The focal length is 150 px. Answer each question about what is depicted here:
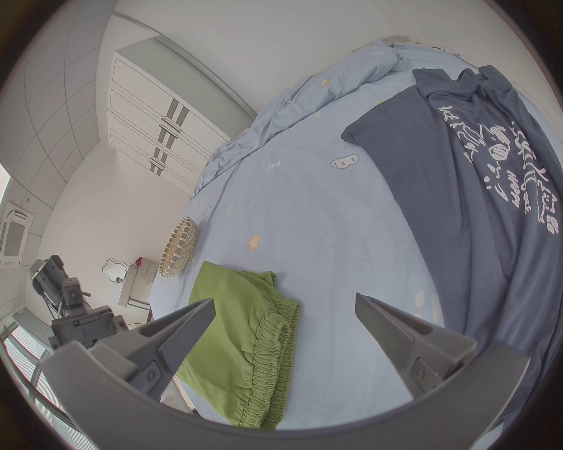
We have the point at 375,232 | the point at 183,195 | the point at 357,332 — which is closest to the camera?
the point at 357,332

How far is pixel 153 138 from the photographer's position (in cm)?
126.7

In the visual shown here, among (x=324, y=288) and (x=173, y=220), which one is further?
(x=173, y=220)

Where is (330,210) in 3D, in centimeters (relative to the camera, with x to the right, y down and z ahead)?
(7.6, -2.4, 22.6)

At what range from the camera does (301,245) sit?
0.231 meters

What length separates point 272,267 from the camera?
0.814ft

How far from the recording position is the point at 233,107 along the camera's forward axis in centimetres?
130.1

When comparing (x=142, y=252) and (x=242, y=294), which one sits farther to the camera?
(x=142, y=252)

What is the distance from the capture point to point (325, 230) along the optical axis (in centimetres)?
21.6

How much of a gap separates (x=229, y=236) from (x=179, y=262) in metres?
0.248

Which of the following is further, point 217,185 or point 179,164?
point 179,164

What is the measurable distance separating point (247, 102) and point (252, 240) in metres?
1.706

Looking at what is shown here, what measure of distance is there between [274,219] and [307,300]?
0.170 meters

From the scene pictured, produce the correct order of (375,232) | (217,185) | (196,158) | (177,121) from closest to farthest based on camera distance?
1. (375,232)
2. (217,185)
3. (177,121)
4. (196,158)

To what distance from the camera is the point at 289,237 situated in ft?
0.835

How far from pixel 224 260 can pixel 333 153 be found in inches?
13.65

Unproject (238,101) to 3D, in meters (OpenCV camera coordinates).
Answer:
(-0.452, -1.339, 1.310)

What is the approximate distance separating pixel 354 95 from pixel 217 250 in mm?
617

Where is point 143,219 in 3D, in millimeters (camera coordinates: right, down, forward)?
(-2425, -125, 2132)

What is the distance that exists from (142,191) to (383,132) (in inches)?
119.42

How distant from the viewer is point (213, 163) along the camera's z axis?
2.936 ft

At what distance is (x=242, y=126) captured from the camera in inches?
53.42

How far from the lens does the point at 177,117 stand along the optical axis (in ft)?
3.396
